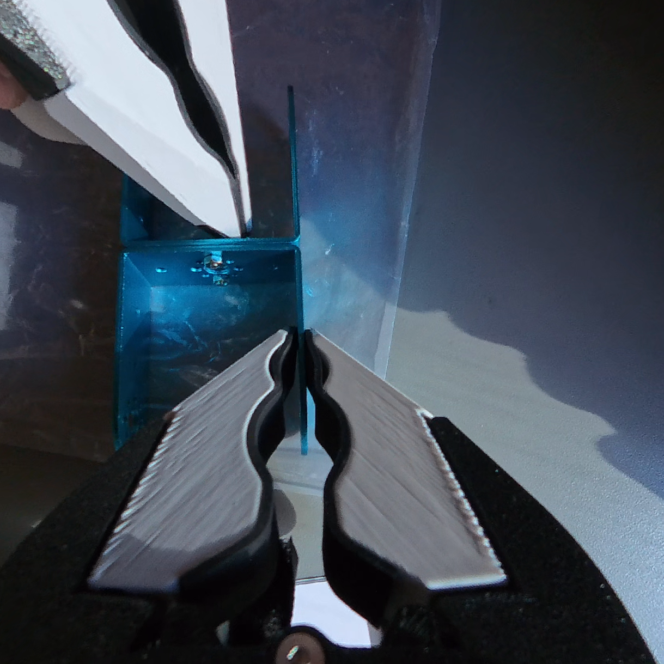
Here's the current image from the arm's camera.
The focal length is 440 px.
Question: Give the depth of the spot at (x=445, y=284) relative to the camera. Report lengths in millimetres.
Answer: 168 millimetres

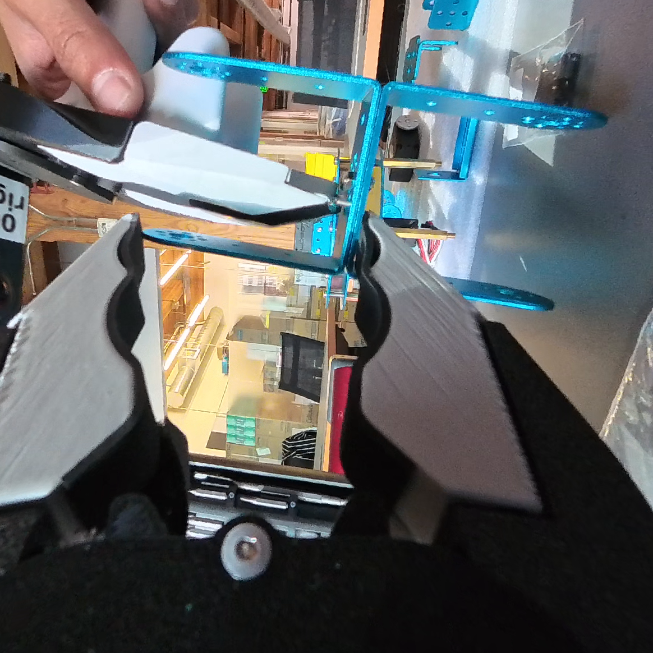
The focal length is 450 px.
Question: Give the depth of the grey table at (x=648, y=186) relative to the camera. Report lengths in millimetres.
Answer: 136 millimetres

